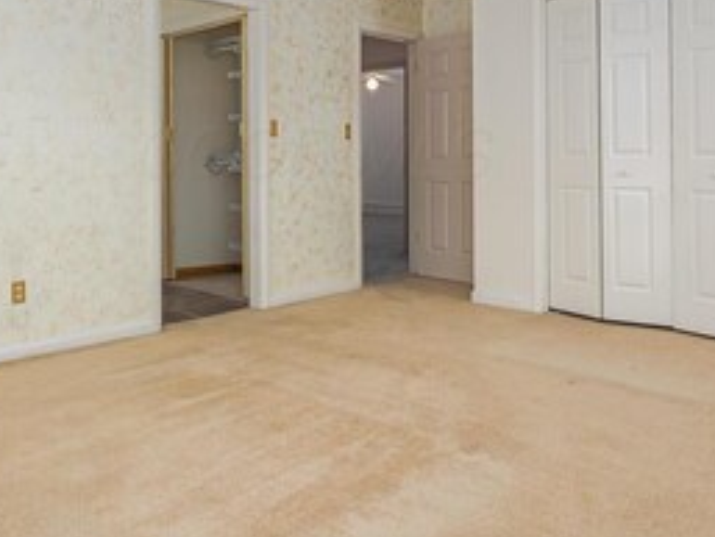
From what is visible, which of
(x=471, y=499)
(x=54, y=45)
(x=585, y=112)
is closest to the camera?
(x=471, y=499)

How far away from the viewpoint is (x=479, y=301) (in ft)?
16.0

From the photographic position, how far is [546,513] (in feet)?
6.99

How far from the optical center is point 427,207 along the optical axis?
19.2 feet

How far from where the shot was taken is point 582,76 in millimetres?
4244

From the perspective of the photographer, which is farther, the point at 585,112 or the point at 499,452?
the point at 585,112

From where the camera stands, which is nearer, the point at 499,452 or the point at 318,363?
the point at 499,452

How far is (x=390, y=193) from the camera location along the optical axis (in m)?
10.8

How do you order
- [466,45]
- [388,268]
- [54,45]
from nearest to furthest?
[54,45] < [466,45] < [388,268]

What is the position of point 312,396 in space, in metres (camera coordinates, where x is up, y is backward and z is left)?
(-0.50, -3.02, 0.20)

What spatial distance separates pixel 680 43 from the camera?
3865mm

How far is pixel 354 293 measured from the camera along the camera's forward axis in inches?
206

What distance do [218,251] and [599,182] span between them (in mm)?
3454

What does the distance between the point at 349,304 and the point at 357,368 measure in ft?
4.72

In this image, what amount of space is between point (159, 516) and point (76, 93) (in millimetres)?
2397

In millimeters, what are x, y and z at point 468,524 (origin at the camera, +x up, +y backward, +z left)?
(-666, -2058, -291)

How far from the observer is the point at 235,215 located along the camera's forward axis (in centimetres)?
637

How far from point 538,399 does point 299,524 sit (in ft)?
4.47

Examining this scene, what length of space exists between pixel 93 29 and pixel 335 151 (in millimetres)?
2062

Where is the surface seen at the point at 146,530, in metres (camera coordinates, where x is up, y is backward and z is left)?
(-0.68, -1.99, 0.58)

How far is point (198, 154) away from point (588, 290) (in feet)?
11.5

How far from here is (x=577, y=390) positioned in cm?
316

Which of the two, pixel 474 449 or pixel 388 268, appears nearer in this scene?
pixel 474 449
